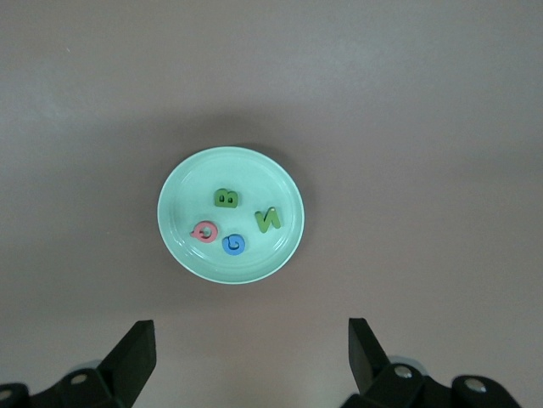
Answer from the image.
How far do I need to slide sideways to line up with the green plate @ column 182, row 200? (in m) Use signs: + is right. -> -0.113
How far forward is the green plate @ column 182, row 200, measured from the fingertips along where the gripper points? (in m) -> 0.301
